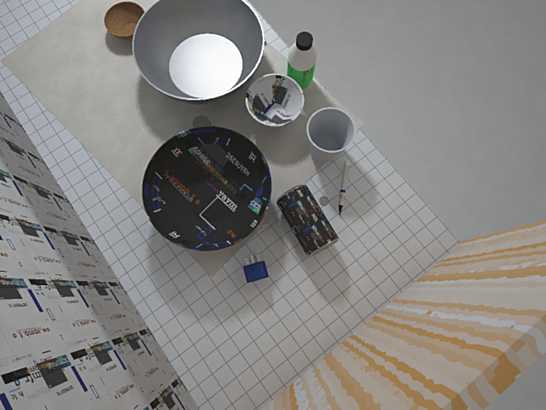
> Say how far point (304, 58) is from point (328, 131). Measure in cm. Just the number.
14.6
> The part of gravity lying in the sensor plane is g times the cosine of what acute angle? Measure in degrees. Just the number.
76
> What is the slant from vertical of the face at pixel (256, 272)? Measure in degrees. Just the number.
90
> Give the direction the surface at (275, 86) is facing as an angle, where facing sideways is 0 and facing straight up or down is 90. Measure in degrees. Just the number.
30
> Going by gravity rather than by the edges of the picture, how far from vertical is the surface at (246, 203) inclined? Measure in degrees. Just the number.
60
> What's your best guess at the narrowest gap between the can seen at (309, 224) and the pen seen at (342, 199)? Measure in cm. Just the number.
3.8
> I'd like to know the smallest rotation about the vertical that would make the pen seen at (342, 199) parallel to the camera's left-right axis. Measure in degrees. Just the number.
80
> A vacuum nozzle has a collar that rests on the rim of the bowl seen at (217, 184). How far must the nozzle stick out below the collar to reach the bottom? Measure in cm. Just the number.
7.4
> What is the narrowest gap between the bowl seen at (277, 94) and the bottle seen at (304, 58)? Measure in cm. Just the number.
0.8
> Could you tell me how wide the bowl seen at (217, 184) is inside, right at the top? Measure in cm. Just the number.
22.5
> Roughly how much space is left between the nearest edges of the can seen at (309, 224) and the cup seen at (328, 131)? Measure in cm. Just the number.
6.3
